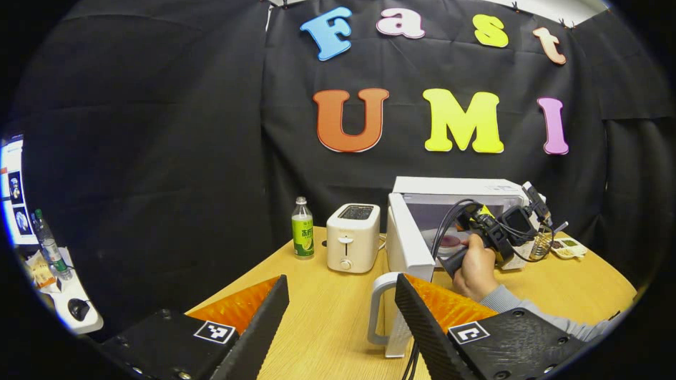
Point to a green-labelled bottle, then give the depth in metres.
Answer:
(302,228), 0.618 metres

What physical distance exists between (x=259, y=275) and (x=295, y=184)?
20.70 inches

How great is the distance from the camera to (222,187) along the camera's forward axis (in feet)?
2.689

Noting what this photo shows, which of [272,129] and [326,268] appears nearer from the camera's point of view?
[326,268]

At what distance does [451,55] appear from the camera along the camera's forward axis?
0.745m

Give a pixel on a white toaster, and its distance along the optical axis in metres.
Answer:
[353, 237], 0.542 metres

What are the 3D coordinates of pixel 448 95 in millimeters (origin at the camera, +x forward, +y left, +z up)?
(784, -450, 436)

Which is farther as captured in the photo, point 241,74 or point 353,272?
point 241,74

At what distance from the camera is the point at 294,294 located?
0.468m

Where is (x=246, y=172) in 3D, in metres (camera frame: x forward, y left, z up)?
(0.902, 0.385, 0.081)

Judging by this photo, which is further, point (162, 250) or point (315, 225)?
point (315, 225)

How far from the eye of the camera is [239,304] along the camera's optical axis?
10.2cm

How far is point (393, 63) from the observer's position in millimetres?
812

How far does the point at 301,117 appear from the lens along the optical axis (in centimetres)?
91.8

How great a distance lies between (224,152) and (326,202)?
475mm

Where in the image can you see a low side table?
(68, 292)

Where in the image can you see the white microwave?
[458, 187]

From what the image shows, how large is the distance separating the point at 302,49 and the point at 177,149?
0.748m

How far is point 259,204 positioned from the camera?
3.177 ft

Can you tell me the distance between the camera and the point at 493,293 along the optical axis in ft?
0.786

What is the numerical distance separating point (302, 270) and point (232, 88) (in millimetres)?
816
